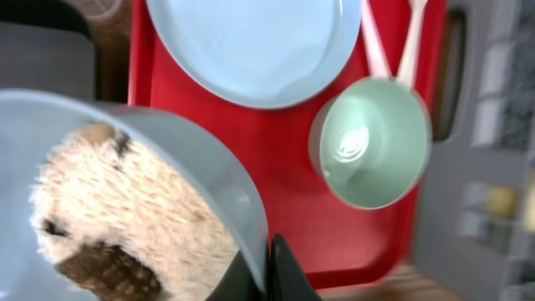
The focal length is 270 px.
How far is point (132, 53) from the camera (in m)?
0.205
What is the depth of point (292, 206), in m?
0.277
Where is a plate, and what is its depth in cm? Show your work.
Position in the image: (262, 50)
Endpoints: (170, 54), (350, 54)
Span in the image = 350 - 170 = 180 px
Actual span ≈ 16.0 cm
Depth = focal length · actual span / span in the image = 270 · 16.0 / 180 = 24.0 cm
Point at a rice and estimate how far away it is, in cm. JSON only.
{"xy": [112, 195], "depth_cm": 11.4}
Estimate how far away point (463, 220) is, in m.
0.283
